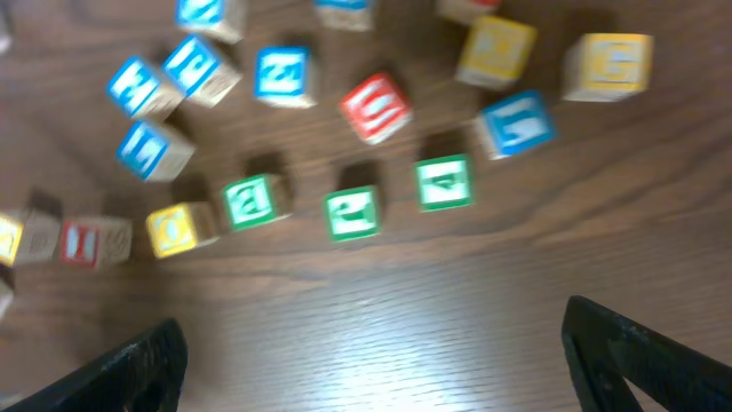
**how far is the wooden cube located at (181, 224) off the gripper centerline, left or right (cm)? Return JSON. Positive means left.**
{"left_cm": 12.1}

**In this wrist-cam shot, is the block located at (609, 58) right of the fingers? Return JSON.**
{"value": true}

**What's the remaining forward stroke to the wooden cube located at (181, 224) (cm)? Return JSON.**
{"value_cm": 14.5}

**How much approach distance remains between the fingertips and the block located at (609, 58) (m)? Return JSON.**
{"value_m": 0.147}

